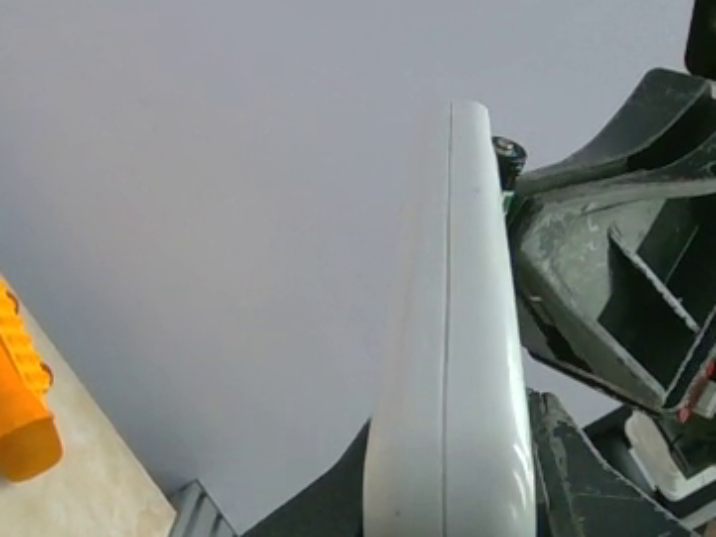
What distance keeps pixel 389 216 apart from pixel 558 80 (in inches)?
8.09

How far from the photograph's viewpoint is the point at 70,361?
2.837 ft

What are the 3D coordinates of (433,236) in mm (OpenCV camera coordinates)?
(11, -5, 127)

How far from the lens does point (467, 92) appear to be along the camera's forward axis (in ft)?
2.628

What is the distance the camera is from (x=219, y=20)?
2.597 feet

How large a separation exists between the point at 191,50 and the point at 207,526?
45.4 cm

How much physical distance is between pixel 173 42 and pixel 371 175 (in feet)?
0.690

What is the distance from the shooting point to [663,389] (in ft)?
0.735

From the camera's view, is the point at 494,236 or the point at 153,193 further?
the point at 153,193

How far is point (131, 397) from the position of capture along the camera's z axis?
2.870ft

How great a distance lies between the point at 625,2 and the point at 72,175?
0.533 metres

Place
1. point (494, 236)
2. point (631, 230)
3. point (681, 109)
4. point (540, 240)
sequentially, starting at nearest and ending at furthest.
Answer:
point (494, 236)
point (540, 240)
point (631, 230)
point (681, 109)

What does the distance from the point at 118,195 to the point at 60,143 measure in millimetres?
66

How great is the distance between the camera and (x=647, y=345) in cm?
22.9

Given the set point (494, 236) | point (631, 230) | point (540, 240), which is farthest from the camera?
point (631, 230)

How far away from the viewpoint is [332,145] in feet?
2.676

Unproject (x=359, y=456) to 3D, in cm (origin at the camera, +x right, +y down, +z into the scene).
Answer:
(0.1, 2.5, 11.5)

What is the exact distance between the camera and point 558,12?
30.82 inches

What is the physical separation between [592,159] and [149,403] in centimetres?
71.5

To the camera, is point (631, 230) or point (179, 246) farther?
point (179, 246)

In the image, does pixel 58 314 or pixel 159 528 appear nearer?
pixel 159 528

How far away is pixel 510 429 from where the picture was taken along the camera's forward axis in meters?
0.087

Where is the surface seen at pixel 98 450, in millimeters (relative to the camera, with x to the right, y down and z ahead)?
(-219, 157, 765)
